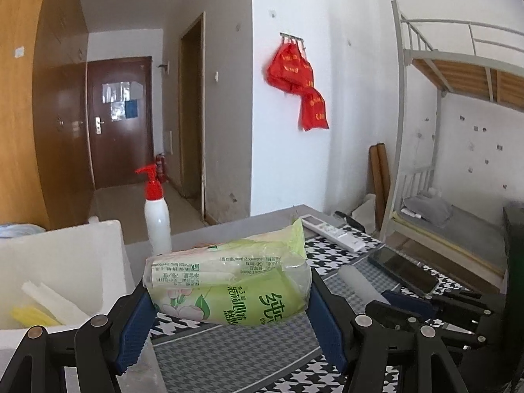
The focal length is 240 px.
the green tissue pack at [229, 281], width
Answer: The true width of the green tissue pack at [229, 281] is 3.7 centimetres.
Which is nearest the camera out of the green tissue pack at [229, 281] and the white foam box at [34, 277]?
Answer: Between the green tissue pack at [229, 281] and the white foam box at [34, 277], the one closer to the camera is the green tissue pack.
